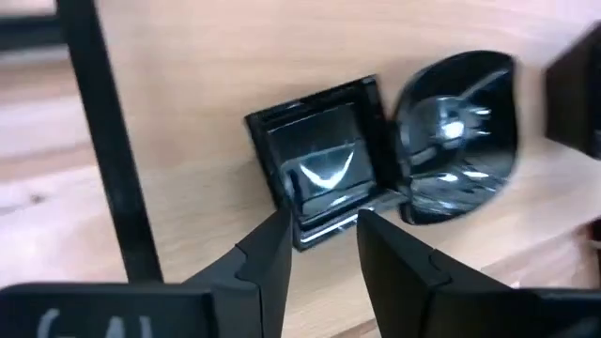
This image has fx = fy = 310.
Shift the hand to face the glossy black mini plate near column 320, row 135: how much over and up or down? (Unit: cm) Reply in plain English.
Translate 0.2cm to the left and 2.3cm up.
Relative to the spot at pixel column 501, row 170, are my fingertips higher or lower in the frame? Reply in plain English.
The fingertips are lower in the frame.
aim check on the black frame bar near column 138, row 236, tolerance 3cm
No
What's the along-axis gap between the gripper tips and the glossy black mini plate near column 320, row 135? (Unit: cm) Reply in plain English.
4.0cm more.
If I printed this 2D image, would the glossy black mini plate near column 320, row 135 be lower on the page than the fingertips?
No.
